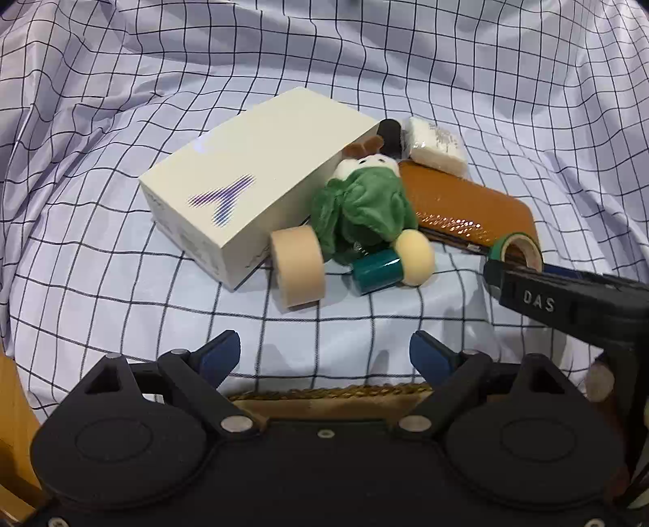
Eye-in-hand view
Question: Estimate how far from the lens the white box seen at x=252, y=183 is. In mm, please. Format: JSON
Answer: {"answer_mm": 178}

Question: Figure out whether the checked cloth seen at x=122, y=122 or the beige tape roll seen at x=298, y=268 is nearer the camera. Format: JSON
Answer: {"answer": "beige tape roll"}

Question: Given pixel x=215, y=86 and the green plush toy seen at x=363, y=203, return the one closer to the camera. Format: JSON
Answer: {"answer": "green plush toy seen at x=363, y=203"}

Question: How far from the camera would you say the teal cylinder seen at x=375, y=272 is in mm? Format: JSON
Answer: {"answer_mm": 190}

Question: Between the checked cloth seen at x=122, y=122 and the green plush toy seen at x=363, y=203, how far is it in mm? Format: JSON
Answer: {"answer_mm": 306}

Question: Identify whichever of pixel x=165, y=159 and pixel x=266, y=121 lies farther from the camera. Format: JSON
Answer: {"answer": "pixel x=266, y=121"}

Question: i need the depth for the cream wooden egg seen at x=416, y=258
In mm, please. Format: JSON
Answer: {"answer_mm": 190}

